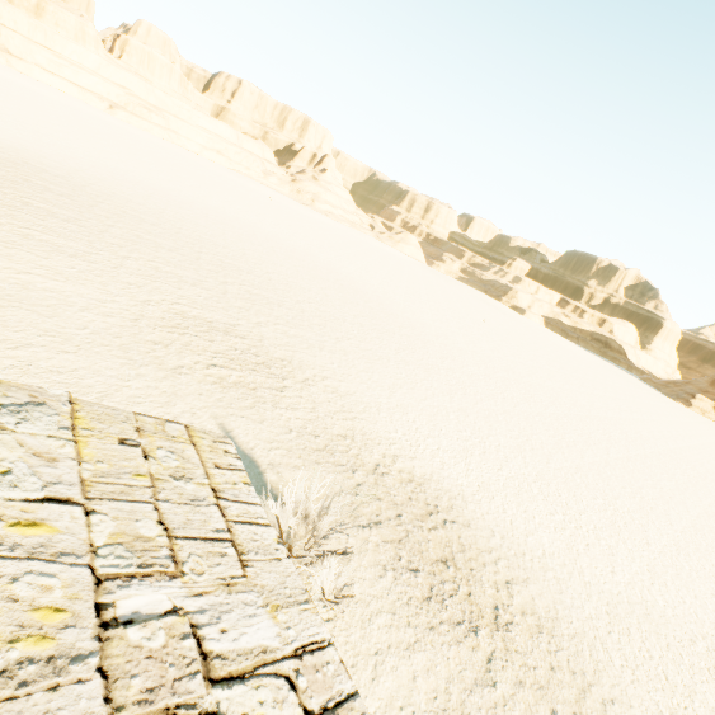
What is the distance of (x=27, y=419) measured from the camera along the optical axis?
172 centimetres

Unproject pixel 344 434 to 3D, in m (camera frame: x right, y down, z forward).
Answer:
(-0.32, 1.96, 10.31)

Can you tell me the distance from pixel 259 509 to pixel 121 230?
1841cm

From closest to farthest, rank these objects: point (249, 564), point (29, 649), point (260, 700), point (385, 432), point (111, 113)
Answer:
point (29, 649), point (260, 700), point (249, 564), point (385, 432), point (111, 113)

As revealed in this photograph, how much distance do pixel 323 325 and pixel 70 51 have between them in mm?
86787

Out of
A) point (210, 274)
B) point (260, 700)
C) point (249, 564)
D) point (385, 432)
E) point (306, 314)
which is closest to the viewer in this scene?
point (260, 700)

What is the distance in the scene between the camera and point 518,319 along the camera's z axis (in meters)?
77.7

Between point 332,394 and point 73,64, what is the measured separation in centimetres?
9004

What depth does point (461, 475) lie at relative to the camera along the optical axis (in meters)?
11.2

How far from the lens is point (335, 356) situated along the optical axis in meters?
15.1

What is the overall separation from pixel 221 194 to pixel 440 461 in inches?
1626

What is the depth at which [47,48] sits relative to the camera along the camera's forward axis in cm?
6700

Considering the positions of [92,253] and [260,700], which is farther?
[92,253]

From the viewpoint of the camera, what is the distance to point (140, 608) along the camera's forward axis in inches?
53.6

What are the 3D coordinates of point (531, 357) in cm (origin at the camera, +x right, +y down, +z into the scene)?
(1694, -2, 3945)

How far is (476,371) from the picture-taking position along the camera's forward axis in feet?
76.7

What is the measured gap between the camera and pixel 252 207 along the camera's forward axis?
149ft

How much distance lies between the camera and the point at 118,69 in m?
73.3

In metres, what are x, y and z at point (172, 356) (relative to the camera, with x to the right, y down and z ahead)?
(-4.52, -0.04, 9.94)

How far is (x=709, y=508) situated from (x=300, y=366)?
21.3 meters

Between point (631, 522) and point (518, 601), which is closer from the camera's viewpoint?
point (518, 601)

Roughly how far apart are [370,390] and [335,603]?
8329 millimetres

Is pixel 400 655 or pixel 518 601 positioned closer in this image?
pixel 400 655
